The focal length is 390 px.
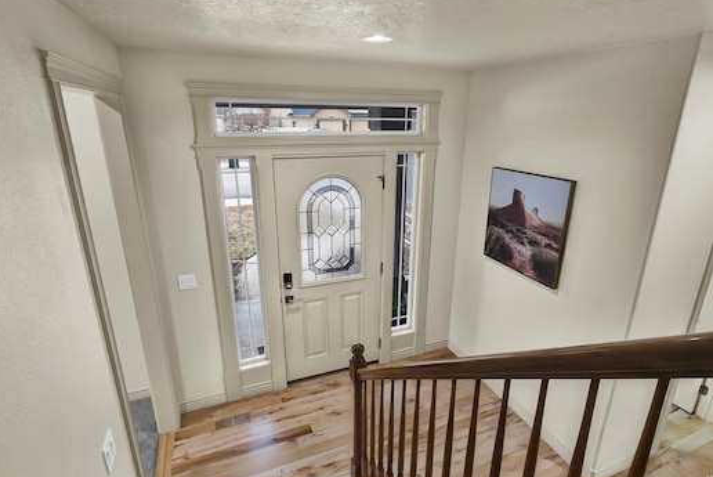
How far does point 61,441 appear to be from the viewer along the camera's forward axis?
3.63 feet

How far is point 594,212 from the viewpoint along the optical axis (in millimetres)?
2185

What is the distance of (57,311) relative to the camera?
45.6 inches

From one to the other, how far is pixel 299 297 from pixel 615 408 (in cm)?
224

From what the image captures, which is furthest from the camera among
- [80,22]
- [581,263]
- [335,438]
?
[335,438]

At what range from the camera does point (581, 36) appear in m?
1.76

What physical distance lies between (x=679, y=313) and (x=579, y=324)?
51cm

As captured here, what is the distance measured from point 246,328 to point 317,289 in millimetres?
623

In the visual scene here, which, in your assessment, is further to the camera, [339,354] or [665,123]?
[339,354]

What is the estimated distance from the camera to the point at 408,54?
233 centimetres

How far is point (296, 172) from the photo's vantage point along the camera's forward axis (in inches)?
112

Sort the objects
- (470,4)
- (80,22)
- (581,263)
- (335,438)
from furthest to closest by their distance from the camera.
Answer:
(335,438), (581,263), (80,22), (470,4)

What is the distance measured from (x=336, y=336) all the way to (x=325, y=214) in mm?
1096

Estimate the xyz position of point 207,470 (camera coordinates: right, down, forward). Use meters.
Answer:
(-0.96, 1.51, 2.59)

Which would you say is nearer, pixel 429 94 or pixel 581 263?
pixel 581 263

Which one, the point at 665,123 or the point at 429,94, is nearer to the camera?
the point at 665,123

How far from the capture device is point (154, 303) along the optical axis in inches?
101

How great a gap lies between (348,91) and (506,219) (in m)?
1.47

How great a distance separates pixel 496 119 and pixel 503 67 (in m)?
0.36

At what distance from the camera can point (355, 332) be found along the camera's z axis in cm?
345

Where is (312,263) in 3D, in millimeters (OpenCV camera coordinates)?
(-344, 196, 3130)

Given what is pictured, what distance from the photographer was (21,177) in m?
1.04

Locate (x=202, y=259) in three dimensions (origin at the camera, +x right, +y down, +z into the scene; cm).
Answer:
(-107, 14, 275)
